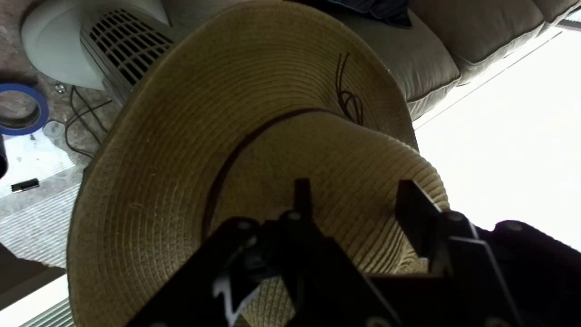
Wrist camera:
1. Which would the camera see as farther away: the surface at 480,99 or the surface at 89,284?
surface at 480,99
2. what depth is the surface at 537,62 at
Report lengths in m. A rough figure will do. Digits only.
1.4
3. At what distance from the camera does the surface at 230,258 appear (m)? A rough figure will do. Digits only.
0.1
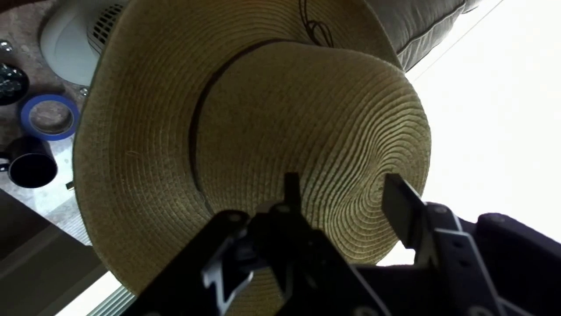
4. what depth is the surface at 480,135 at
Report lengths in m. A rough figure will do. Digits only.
1.1
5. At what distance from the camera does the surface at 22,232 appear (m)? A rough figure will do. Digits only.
1.3
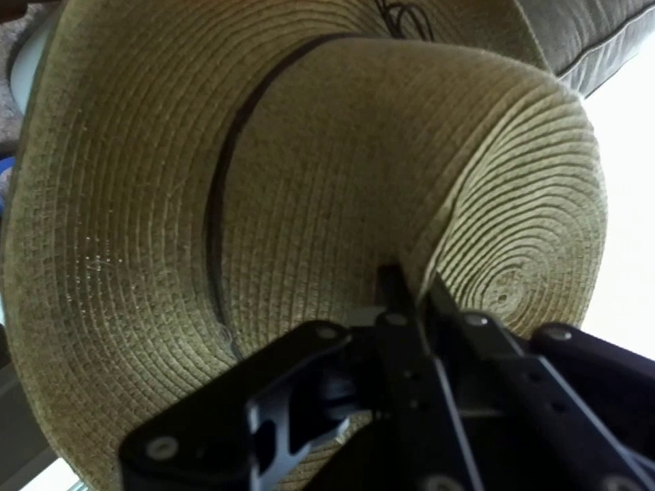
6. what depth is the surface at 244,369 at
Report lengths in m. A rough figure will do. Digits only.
0.1
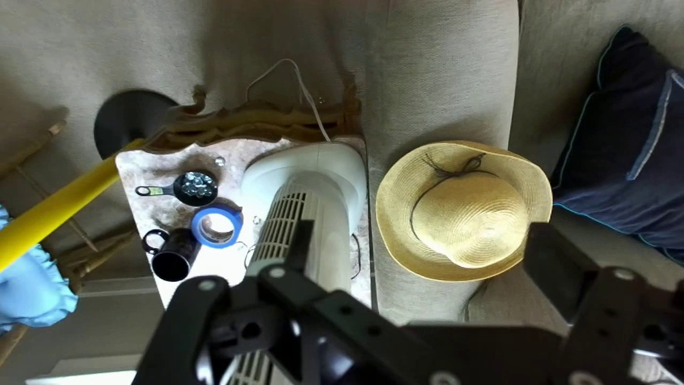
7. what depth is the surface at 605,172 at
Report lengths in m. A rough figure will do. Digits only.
0.8
